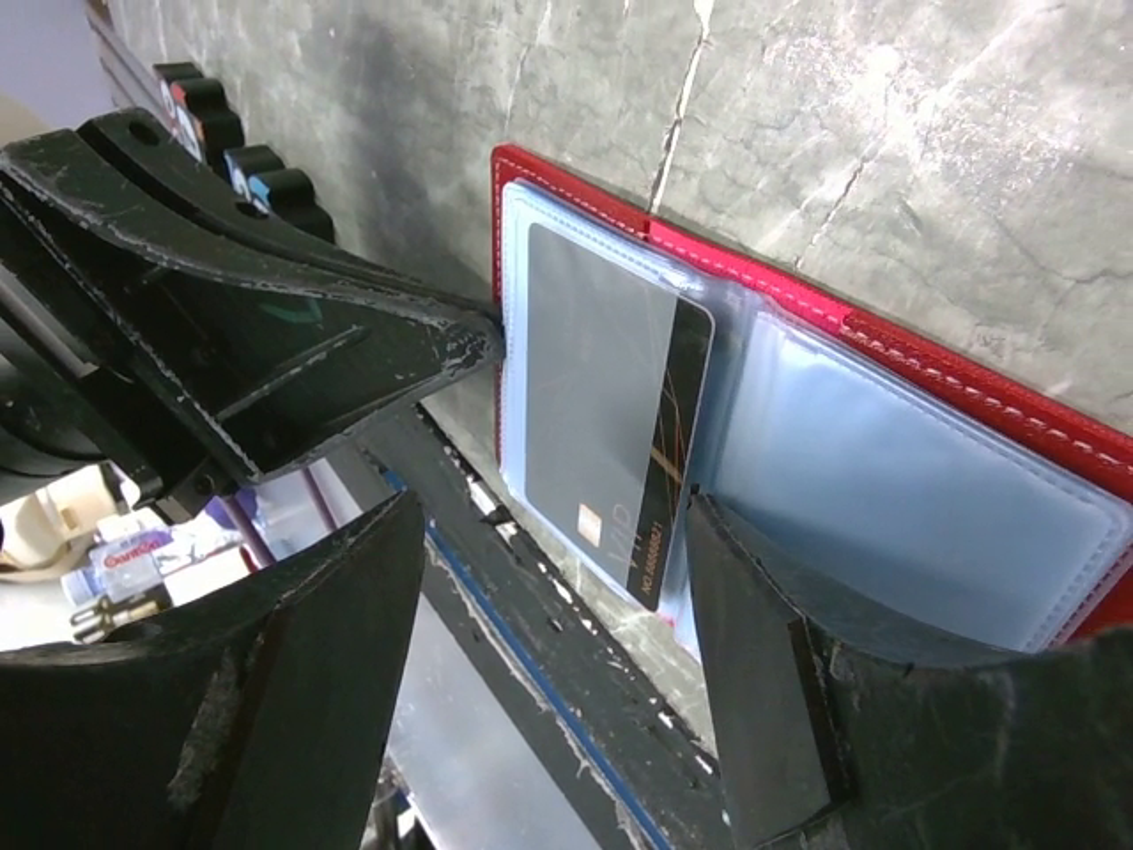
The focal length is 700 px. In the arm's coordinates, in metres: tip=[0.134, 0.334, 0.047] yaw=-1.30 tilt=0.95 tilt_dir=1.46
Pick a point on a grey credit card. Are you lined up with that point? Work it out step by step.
Grey credit card: pixel (620, 346)
Going straight down, the gripper lands at: (633, 470)
Error right in the picture ≈ -0.007 m
Error up in the picture ≈ 0.029 m
Picture right, in the arm's axes = (cos(yaw), sin(yaw)) = (cos(-1.30), sin(-1.30)) = (0.267, -0.964)
Picture up, in the arm's axes = (-sin(yaw), cos(yaw)) = (0.964, 0.267)
Move = error right × picture right + error up × picture up = -0.007 × (0.267, -0.964) + 0.029 × (0.964, 0.267) = (0.026, 0.014) m
Goal = tip + move = (0.134, 0.334) + (0.026, 0.014) = (0.160, 0.348) m
Distance to move = √(0.026² + 0.014²) = 0.030 m
Lined up (within 0.02 m)? 0.030 ≥ 0.02, so no
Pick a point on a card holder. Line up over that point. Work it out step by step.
Card holder: pixel (949, 523)
Going straight down, the gripper lands at: (633, 470)
Error right in the picture ≈ 0.066 m
Error up in the picture ≈ 0.025 m, after correcting for the viewing angle (in raw pixels, the point is below the landing spot)
Picture right, in the arm's axes = (cos(yaw), sin(yaw)) = (cos(-1.30), sin(-1.30)) = (0.267, -0.964)
Picture up, in the arm's axes = (-sin(yaw), cos(yaw)) = (0.964, 0.267)
Move = error right × picture right + error up × picture up = 0.066 × (0.267, -0.964) + 0.025 × (0.964, 0.267) = (0.042, -0.057) m
Goal = tip + move = (0.134, 0.334) + (0.042, -0.057) = (0.176, 0.277) m
Distance to move = √(0.042² + (-0.057)²) = 0.071 m
Lined up before moving (within 0.02 m)? 0.071 ≥ 0.02, so no
